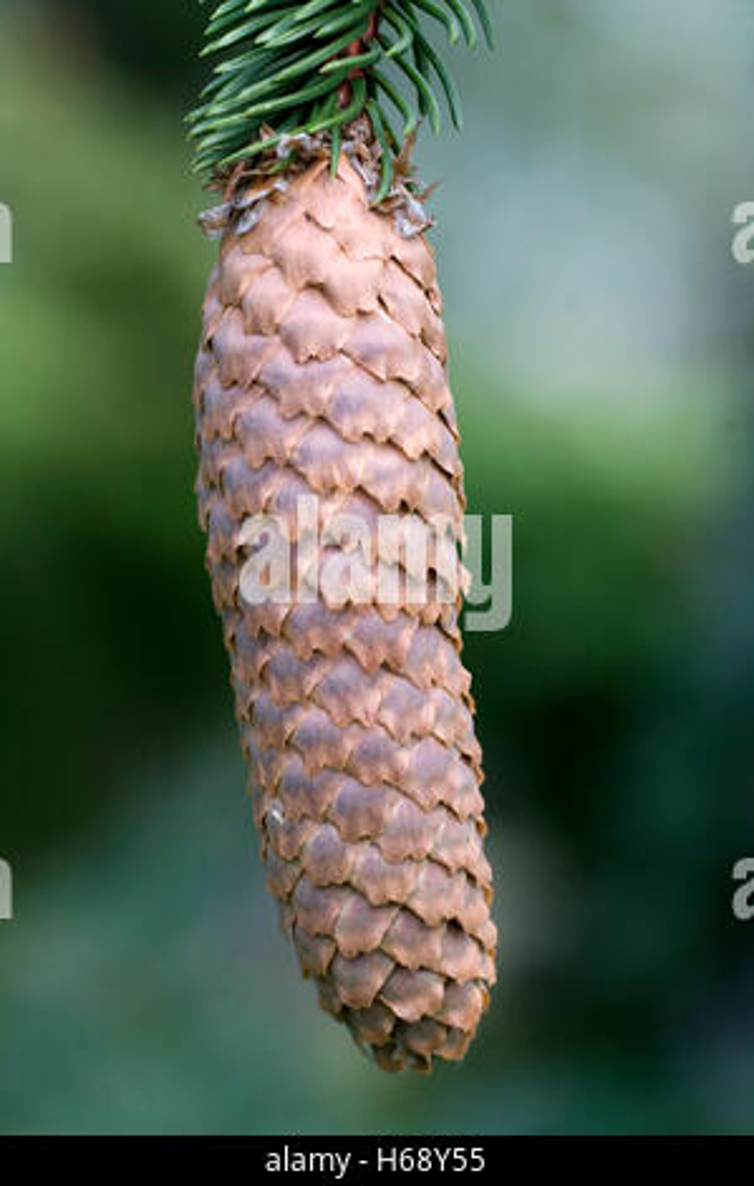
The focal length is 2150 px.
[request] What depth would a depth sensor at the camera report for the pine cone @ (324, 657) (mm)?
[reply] 311 millimeters
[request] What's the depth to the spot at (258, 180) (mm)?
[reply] 316 millimeters
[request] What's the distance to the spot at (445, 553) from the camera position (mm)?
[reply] 317 millimeters
